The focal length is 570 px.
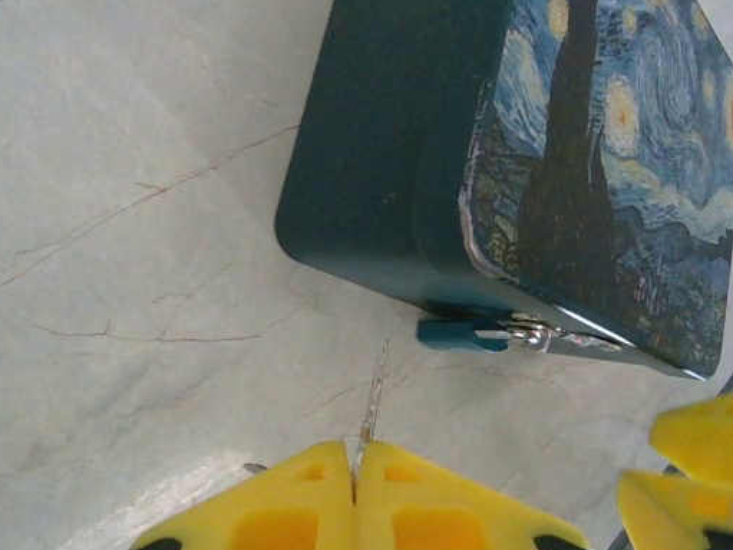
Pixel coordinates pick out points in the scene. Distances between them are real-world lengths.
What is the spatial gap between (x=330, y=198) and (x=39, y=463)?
0.096 m

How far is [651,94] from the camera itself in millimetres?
177

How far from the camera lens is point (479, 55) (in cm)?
12.3

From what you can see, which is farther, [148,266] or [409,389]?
[409,389]

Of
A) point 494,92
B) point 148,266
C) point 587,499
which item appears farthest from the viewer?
point 587,499

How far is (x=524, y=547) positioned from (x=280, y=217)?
0.126 meters

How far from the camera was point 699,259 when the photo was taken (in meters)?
0.206

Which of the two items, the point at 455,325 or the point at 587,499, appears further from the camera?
the point at 587,499

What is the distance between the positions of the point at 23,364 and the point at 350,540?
3.93 inches

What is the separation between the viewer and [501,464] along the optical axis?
0.840ft

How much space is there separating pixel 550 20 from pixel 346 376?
123mm

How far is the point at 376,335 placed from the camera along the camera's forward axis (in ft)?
0.663

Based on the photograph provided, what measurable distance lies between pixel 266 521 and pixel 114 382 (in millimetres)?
85

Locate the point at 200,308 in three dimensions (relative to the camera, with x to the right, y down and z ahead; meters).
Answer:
(-0.046, 0.009, 0.156)

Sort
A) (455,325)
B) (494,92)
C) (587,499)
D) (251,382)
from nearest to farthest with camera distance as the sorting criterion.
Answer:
(494,92), (251,382), (455,325), (587,499)

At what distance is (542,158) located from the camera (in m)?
0.135

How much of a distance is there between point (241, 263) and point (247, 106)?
0.046m

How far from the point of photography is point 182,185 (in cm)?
15.1

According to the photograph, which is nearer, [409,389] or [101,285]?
[101,285]

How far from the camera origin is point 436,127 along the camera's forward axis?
0.126 meters

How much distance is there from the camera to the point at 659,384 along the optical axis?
37.8cm

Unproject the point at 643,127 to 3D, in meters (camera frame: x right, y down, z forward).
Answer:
(0.085, -0.045, 0.173)

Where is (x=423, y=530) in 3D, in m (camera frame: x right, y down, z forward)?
(0.007, 0.033, 0.073)
